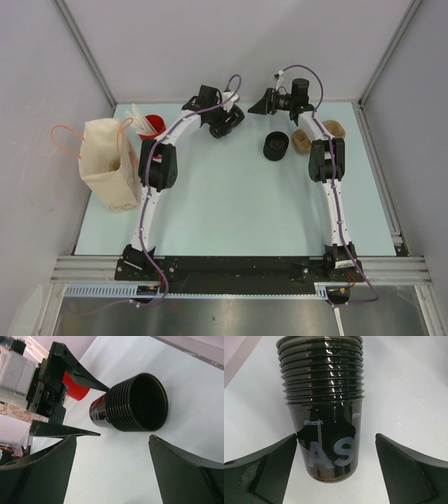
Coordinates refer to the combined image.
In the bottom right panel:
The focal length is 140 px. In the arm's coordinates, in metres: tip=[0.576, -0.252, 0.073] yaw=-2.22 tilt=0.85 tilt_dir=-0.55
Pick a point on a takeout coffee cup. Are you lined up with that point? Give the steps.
Takeout coffee cup: at (328, 402)
Going straight down, the gripper lands at: (335, 437)
Offset right in the image ≈ -0.001 m
Offset up in the image ≈ 0.034 m
Image right, in the arm's axes = (cos(yaw), sin(yaw)) = (cos(-2.22), sin(-2.22)) = (-0.605, -0.797)
Image up, in the arm's axes = (-sin(yaw), cos(yaw)) = (0.797, -0.605)
Move = offset right × image right + offset up × image up = -0.001 × (-0.605, -0.797) + 0.034 × (0.797, -0.605) = (0.028, -0.020) m
Target = tip + move = (0.576, -0.252) + (0.028, -0.020) = (0.604, -0.272) m
Distance to move = √(0.028² + (-0.020)²) = 0.034 m
Lined up (within 0.02 m)? 0.034 ≥ 0.02, so no
